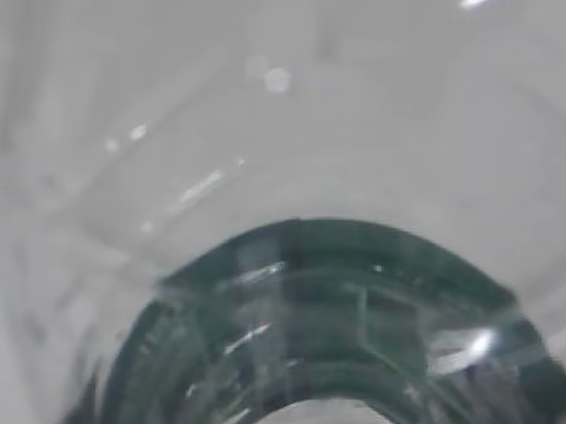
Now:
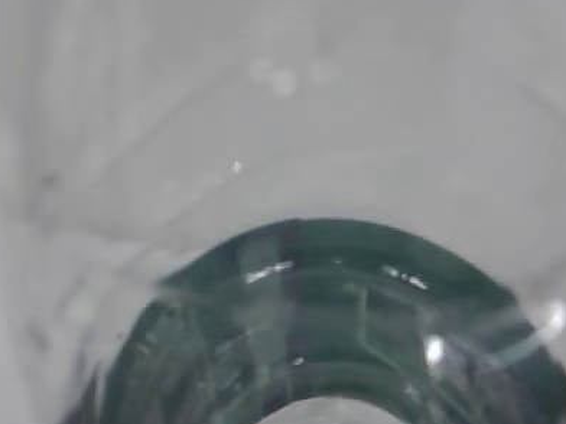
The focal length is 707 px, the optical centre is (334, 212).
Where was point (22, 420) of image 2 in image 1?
out of view
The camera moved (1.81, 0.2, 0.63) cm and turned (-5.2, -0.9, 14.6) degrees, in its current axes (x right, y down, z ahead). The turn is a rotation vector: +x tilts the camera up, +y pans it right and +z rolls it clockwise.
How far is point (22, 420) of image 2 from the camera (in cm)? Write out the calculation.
In image 1: out of view, so can't triangulate
Depth by eye ≈ 38.7 cm
